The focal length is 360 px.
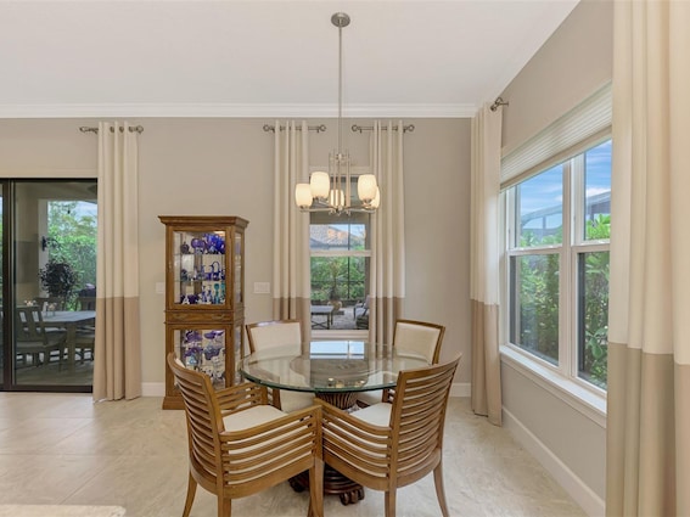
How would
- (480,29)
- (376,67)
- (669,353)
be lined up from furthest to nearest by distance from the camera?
1. (376,67)
2. (480,29)
3. (669,353)

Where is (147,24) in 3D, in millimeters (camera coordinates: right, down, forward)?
(-1288, -1527, 2354)

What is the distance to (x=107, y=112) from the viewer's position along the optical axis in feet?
11.9

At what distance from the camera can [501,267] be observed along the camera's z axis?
318 cm

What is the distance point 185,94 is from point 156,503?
3.23m

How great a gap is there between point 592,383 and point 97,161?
15.1ft

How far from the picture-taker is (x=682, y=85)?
1082 millimetres

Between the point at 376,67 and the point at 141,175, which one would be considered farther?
the point at 141,175

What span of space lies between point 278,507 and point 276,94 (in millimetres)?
3217

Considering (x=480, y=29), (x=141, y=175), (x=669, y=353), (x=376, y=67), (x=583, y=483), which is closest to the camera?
(x=669, y=353)

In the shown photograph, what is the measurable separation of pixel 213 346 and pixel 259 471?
1970 millimetres

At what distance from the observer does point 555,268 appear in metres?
2.49

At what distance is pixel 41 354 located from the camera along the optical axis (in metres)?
3.82

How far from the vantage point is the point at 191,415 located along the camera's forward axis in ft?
5.54

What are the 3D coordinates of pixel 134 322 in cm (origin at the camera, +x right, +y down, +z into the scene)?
(-210, 65, 360)

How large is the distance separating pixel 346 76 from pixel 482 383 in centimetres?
288

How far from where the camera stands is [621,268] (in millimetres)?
1336

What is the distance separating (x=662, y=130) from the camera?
1158 mm

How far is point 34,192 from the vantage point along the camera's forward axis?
380 cm

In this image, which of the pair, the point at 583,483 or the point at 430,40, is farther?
the point at 430,40

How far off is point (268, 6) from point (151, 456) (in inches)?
122

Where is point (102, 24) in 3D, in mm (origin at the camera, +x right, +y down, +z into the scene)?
(-1587, -1532, 2364)
